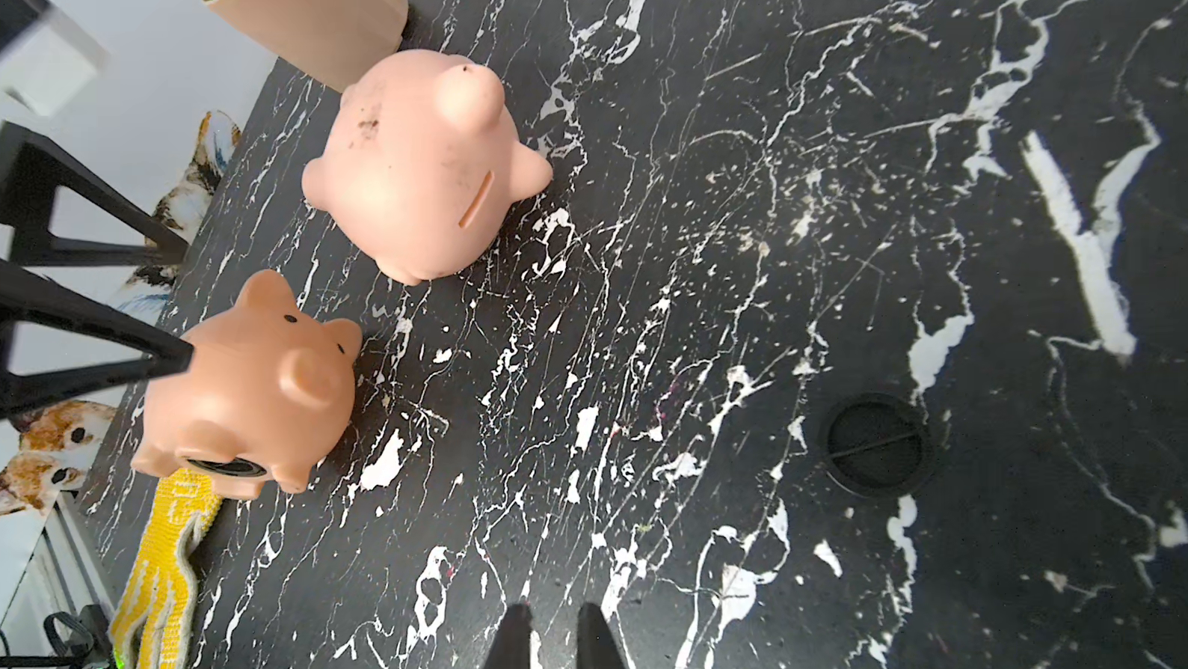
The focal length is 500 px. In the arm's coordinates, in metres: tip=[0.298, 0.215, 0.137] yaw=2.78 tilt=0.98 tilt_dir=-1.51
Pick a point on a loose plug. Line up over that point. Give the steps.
Loose plug: at (877, 450)
Spot straight below the gripper: (729, 600)
Gap right in the picture ≈ 0.059 m
Gap up in the picture ≈ 0.048 m
Picture right, in the arm's axes = (cos(yaw), sin(yaw)) = (cos(2.78), sin(2.78)) = (-0.935, 0.354)
Picture up, in the arm's axes = (-sin(yaw), cos(yaw)) = (-0.354, -0.935)
Move = gap right · picture right + gap up · picture up = 0.059 · (-0.935, 0.354) + 0.048 · (-0.354, -0.935) = (-0.072, -0.024) m
New position = tip + move = (0.298, 0.215) + (-0.072, -0.024) = (0.226, 0.191) m
Length of the move = √((-0.072)² + (-0.024)²) = 0.076 m
Lined up before moving (within 0.02 m)? 0.076 ≥ 0.02, so no
